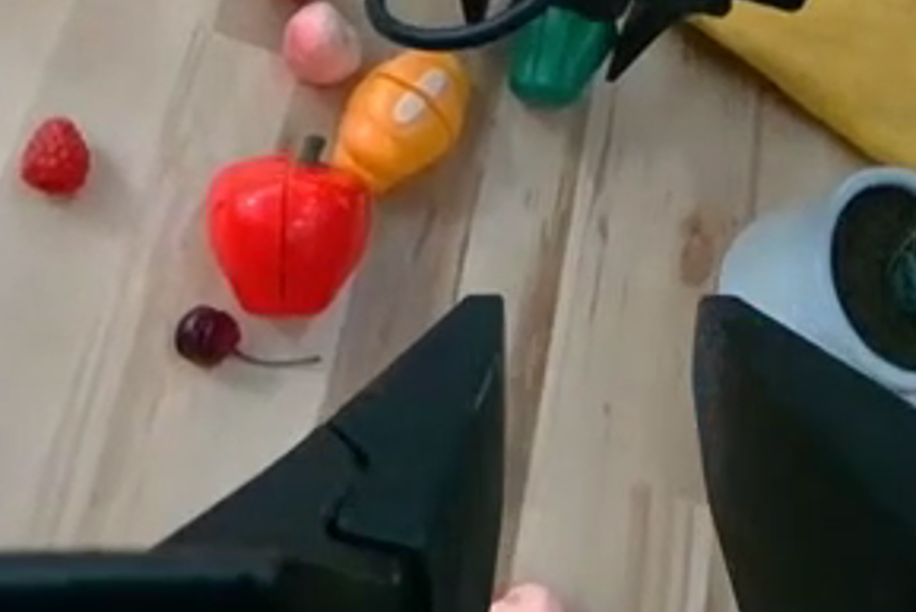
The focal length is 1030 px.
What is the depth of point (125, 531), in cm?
34.6
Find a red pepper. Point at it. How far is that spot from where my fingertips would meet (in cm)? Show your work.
Where the fingertips would meet: pixel (618, 349), depth ≈ 11.0 cm
Red pepper: pixel (286, 207), depth ≈ 35.8 cm
Ahead = object depth − fingertip depth = 35.8 − 11.0 = 24.8 cm
Right of the fingertips ≈ -9.2 cm
Down from the fingertips ≈ -0.6 cm
Straight-line distance = √(ahead² + right² + down²) = √(24.8² + (-9.2)² + (-0.6)²) = 26.5 cm
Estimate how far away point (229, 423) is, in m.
0.371
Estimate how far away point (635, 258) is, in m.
0.462
